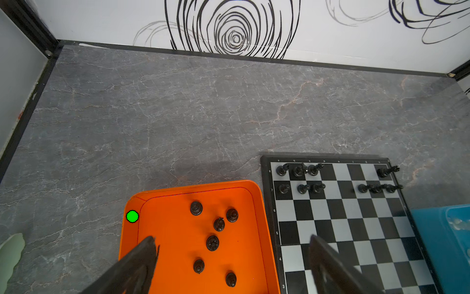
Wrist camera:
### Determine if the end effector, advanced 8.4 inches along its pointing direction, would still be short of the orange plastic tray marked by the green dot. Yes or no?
no

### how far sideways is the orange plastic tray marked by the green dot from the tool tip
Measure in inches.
5.4 left

